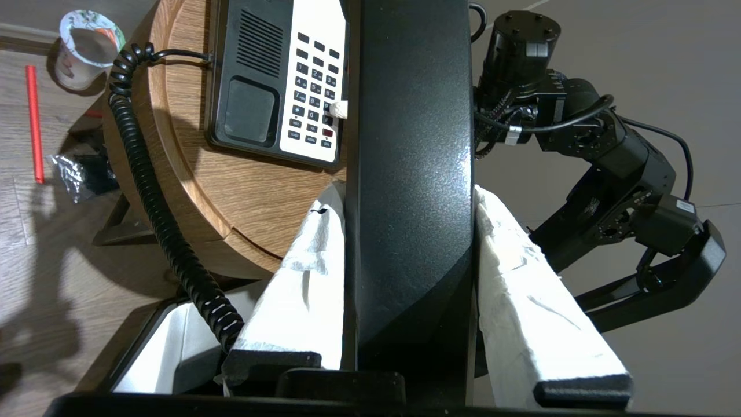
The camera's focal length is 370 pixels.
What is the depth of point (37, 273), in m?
0.709
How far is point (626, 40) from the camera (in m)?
0.803
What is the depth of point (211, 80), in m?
0.354
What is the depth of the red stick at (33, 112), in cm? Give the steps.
Physical span ~ 23.6 cm
Edge pixels: (30, 64), (39, 183)
Apparent span = sqrt((39 - 30)**2 + (183 - 64)**2) = 119 px
Depth = focal length * physical span / apparent span = 370 * 23.6 / 119 = 73.4 cm
